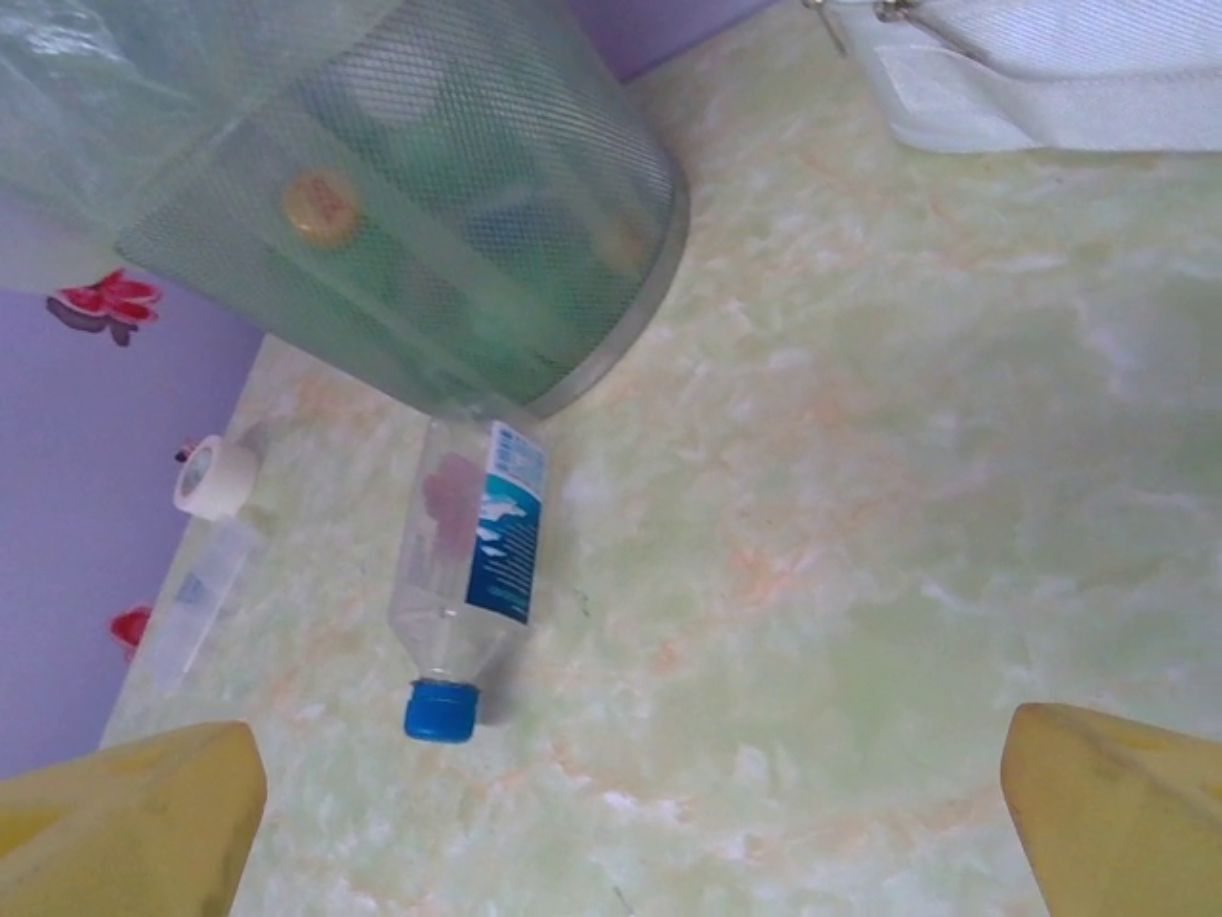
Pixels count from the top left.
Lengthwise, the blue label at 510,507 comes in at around 87 millimeters.
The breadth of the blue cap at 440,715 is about 28 millimeters.
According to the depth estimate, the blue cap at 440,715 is 314 millimeters from the camera.
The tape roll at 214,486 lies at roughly 594 millimeters from the camera.
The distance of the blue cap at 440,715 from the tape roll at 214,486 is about 384 millimeters.
